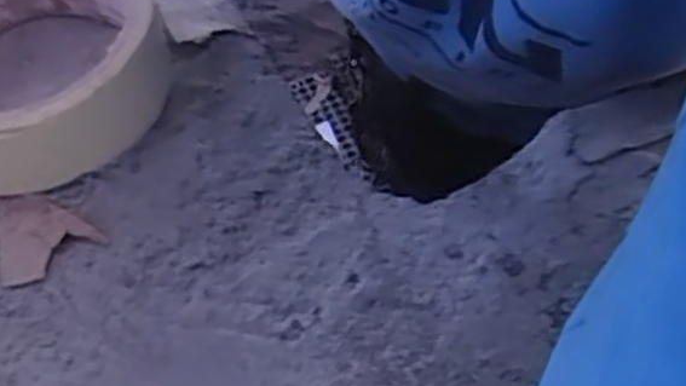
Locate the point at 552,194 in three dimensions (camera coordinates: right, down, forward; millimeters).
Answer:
(59, 0, 255)

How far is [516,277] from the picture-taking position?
0.237 meters

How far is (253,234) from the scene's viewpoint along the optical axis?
0.849 ft

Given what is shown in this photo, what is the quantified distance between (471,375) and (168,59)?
0.145 meters

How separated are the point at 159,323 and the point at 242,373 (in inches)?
1.11

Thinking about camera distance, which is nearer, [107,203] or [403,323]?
[403,323]

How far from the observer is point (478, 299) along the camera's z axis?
0.235 meters

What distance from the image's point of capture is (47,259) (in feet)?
0.837

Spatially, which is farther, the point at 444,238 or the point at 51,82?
the point at 51,82

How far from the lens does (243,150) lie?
27.9 cm

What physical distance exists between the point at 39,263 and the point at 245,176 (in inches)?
2.47

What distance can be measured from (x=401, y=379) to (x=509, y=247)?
0.160ft

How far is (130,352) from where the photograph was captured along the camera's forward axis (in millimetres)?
235

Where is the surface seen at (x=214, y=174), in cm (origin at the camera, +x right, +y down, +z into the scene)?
(-3.8, -0.5, 27.2)

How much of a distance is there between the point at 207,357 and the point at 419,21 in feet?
0.491

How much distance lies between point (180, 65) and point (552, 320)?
14.6cm

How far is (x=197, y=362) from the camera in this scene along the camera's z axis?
0.759 feet

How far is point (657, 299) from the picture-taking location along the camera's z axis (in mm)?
133

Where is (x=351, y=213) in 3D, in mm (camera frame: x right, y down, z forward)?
(3, 6, 261)

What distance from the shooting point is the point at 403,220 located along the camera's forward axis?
0.259m

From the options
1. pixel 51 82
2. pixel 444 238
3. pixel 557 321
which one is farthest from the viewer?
pixel 51 82

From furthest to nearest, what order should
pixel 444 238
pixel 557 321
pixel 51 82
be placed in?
pixel 51 82, pixel 444 238, pixel 557 321
